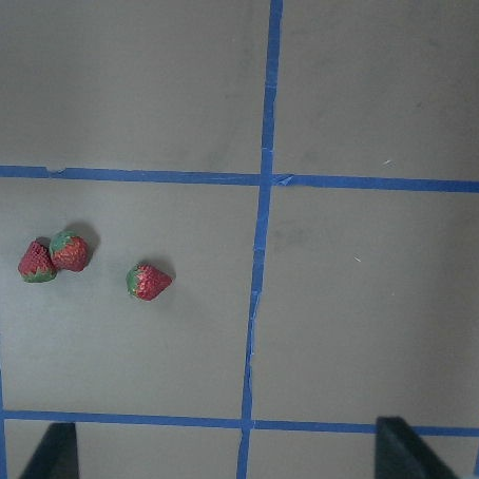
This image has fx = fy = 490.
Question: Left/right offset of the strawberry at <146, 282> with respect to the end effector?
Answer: Left 4.9 cm.

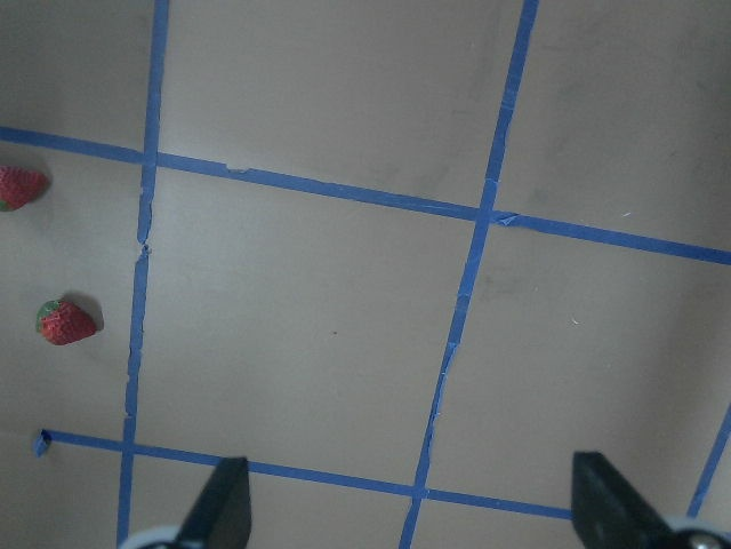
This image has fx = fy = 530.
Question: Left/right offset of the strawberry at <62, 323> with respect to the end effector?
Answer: Left 23.3 cm.

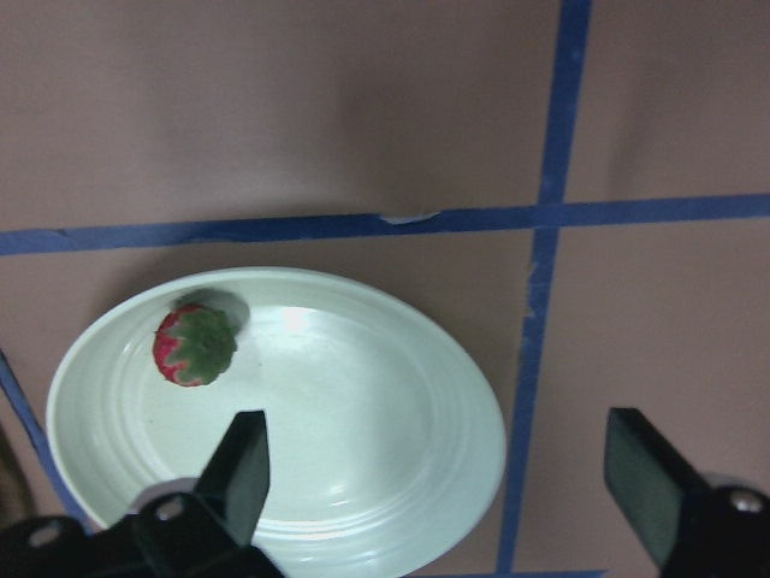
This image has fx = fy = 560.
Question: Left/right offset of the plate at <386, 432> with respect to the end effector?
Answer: Left 1.7 cm.

